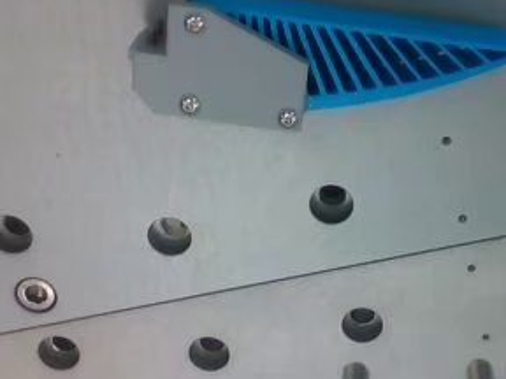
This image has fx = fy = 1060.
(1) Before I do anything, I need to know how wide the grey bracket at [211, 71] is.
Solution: roughly 0.038 meters
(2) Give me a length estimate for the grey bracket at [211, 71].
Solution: It's 0.062 meters long.
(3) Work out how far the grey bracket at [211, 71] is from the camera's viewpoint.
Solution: The grey bracket at [211, 71] sits about 0.378 meters away.
